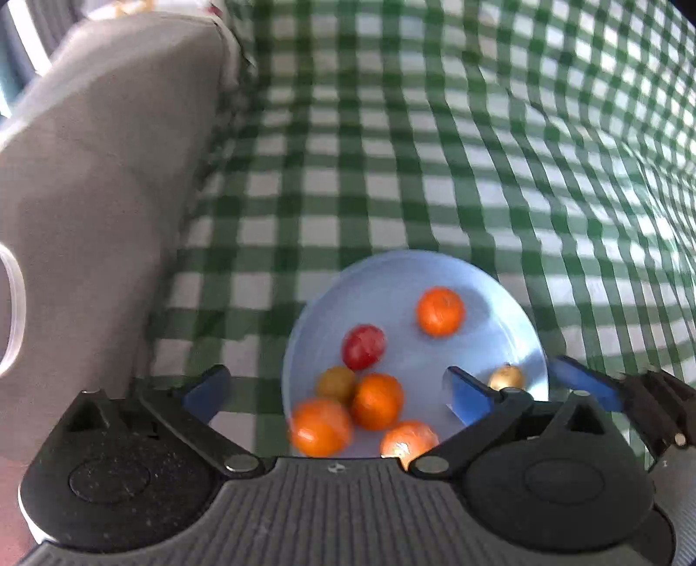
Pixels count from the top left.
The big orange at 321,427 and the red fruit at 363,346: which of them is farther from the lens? red fruit
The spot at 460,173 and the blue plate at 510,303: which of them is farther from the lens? spot at 460,173
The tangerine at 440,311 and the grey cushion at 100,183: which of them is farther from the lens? tangerine
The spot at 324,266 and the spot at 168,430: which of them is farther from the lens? spot at 324,266
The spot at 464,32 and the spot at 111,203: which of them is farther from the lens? spot at 464,32
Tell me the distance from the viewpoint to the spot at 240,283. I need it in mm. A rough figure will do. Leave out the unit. 253
